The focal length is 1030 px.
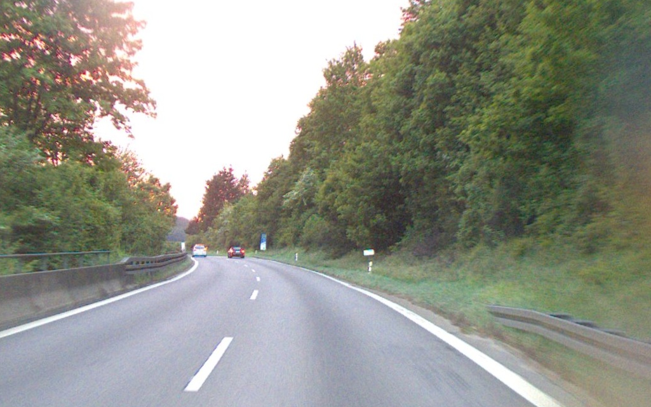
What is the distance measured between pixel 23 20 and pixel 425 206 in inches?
984

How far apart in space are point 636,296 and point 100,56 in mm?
29478

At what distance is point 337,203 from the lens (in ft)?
232

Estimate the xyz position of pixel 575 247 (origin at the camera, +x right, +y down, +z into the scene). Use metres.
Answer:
(7.23, 1.23, 29.56)

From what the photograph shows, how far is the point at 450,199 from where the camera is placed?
5320cm

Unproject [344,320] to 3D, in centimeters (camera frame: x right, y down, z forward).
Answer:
(40, 237, 2178)

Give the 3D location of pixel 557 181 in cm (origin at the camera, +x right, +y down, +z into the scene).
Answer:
(752, -68, 3310)

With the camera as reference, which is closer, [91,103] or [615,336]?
[615,336]

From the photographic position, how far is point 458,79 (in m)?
52.4

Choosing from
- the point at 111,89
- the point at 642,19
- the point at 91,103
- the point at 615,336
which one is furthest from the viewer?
the point at 91,103

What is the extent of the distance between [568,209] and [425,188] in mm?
27841

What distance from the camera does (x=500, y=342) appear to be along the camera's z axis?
1703 centimetres

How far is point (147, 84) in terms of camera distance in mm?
44578

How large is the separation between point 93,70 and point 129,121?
2454 mm

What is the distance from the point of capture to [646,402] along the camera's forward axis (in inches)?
363

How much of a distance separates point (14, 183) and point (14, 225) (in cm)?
159

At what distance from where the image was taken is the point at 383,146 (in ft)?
222

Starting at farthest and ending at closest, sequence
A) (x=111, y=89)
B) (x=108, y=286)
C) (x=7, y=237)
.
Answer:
1. (x=111, y=89)
2. (x=7, y=237)
3. (x=108, y=286)

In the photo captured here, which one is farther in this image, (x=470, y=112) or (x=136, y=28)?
(x=470, y=112)

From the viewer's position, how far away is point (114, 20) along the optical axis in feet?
158

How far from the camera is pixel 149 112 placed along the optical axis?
44.6 m

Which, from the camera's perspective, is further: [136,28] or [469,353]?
[136,28]

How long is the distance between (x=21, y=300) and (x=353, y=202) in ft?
162
